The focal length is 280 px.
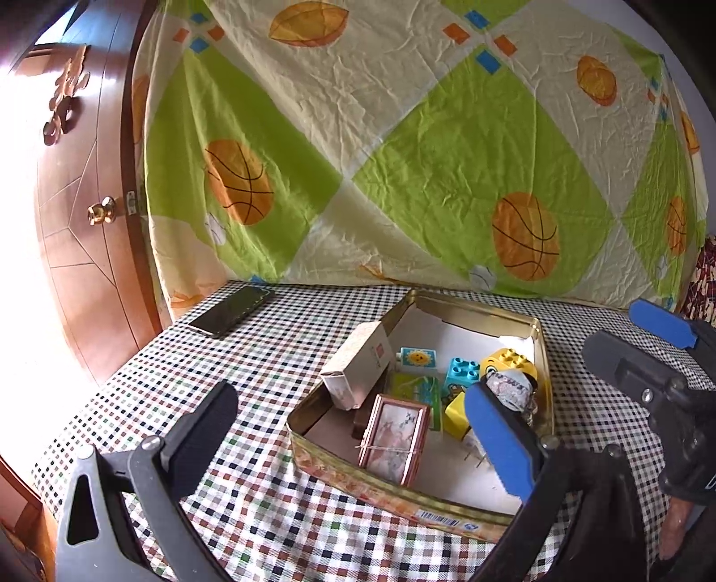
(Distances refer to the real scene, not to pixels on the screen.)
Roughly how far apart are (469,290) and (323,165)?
34.7 cm

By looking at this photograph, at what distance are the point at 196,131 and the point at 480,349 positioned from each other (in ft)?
1.95

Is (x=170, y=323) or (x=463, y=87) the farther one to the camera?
(x=170, y=323)

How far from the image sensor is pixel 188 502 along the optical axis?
14.4cm

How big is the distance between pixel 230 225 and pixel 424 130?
0.37 metres

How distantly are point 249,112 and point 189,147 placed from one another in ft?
0.46

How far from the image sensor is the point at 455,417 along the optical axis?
0.20 metres

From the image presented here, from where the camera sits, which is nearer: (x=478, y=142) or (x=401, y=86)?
(x=401, y=86)

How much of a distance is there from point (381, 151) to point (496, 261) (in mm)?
266

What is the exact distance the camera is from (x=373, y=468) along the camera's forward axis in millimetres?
164

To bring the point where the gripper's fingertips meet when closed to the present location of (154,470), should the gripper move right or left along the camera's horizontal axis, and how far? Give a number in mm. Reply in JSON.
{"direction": "left", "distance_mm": 54}

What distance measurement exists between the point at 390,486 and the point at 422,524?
58mm

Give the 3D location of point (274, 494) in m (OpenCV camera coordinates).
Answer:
(-0.057, 0.143, 0.167)

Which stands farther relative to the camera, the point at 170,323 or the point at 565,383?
the point at 170,323

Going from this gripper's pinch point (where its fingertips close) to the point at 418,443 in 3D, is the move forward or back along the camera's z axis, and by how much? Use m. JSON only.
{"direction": "forward", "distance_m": 0.039}

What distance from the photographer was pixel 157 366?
0.946ft

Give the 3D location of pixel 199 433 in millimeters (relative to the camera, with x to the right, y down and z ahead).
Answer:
(-48, 41, 72)

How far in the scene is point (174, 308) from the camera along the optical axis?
514mm

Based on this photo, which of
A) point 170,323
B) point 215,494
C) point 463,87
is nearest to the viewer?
point 215,494

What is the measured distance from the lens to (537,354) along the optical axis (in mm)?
266

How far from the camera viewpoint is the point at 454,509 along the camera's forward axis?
0.387 feet

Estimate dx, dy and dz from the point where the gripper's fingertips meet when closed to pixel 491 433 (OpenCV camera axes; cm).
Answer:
(5.1, 1.1, -5.0)

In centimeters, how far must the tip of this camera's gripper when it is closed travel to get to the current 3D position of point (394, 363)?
14.2

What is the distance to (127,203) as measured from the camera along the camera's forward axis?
41.8 cm

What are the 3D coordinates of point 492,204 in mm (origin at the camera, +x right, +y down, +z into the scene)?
(232, -165, 380)

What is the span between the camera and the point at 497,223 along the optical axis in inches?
15.44

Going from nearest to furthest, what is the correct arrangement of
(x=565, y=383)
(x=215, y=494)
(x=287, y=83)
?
(x=215, y=494) < (x=565, y=383) < (x=287, y=83)
